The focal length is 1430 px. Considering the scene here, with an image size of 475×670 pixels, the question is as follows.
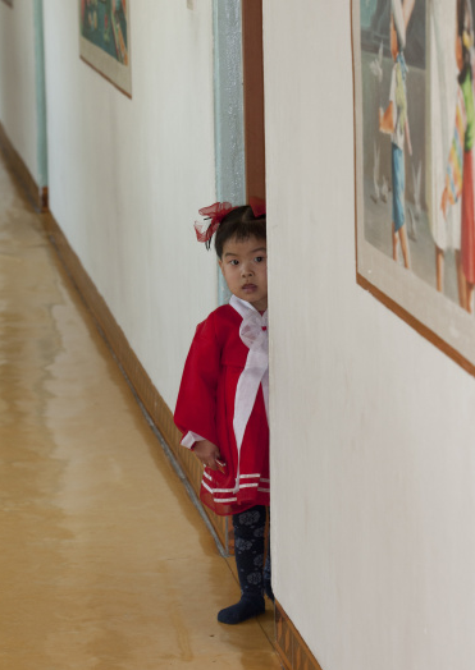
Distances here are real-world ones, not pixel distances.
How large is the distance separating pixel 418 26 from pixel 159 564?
2.46m

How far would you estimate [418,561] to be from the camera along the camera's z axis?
2548 millimetres

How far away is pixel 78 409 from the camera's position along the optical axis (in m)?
5.96

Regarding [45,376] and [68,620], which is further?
[45,376]

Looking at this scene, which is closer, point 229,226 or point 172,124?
point 229,226

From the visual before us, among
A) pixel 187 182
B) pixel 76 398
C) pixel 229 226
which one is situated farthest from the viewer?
pixel 76 398

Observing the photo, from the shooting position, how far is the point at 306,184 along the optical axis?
3180mm

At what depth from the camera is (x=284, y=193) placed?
11.1ft

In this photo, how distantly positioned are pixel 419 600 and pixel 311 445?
771 mm

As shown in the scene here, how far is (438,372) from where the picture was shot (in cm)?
236

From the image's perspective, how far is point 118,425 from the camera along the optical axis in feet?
18.9

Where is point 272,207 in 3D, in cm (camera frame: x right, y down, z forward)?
(9, -31, 353)

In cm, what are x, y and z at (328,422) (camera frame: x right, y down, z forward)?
(20, 19, 312)

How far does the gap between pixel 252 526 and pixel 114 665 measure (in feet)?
1.76

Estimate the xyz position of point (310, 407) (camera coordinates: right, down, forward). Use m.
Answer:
(0.17, 0.16, 3.26)

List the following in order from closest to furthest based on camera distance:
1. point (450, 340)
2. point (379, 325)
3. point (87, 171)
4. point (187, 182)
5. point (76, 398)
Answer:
point (450, 340), point (379, 325), point (187, 182), point (76, 398), point (87, 171)

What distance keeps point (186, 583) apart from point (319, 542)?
1.05 meters

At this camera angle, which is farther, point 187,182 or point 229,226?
point 187,182

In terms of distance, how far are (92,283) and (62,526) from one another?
301cm

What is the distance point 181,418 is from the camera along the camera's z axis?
378 cm

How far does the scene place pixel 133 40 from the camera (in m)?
5.71

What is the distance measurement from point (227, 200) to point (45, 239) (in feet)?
18.2

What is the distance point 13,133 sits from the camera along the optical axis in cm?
1281
